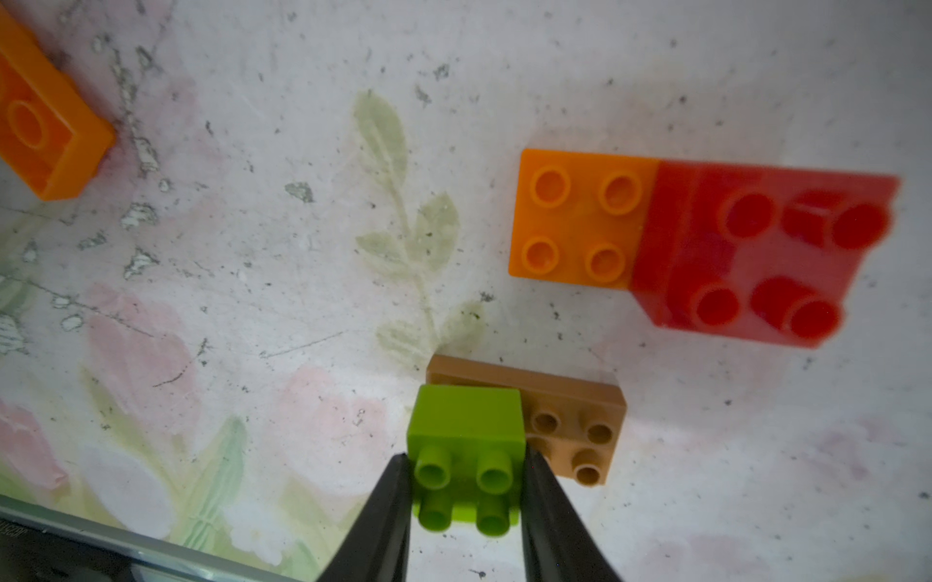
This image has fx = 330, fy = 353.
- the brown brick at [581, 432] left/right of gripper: right
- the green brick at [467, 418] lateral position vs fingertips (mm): right by 1
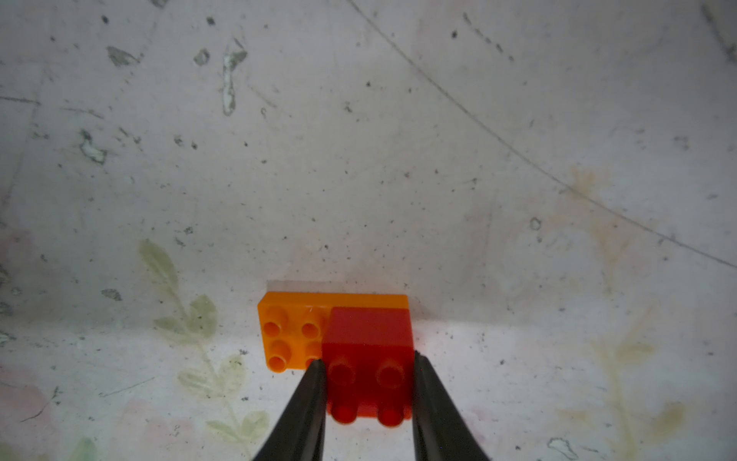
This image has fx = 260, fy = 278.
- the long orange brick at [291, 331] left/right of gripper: left
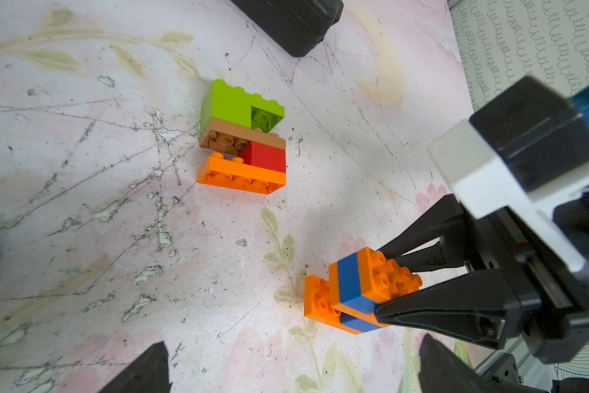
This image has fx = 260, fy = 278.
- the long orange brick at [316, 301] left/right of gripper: right
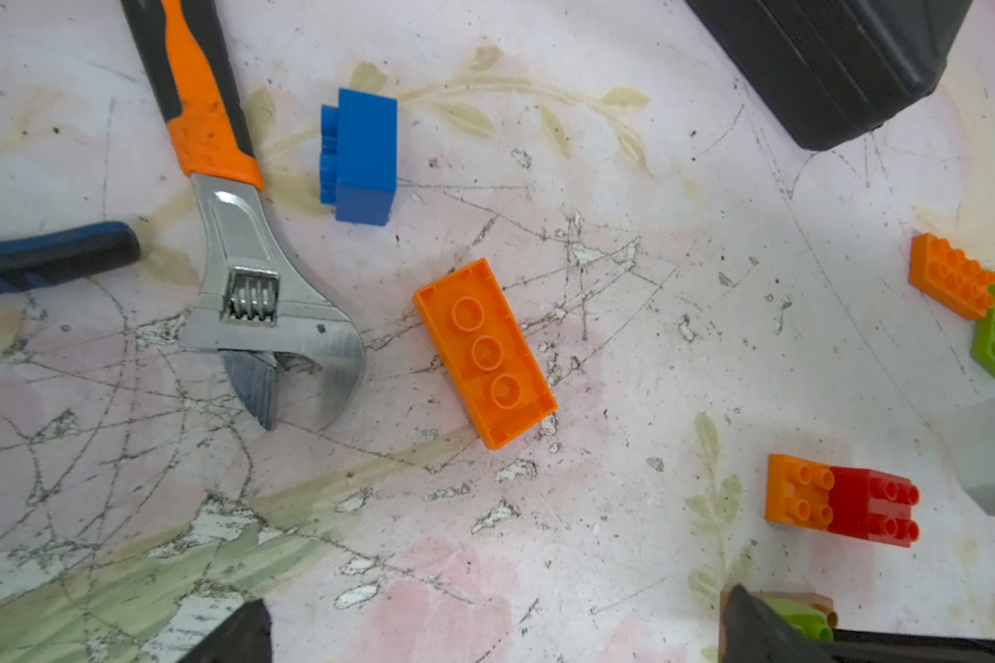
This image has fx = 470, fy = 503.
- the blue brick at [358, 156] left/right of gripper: left
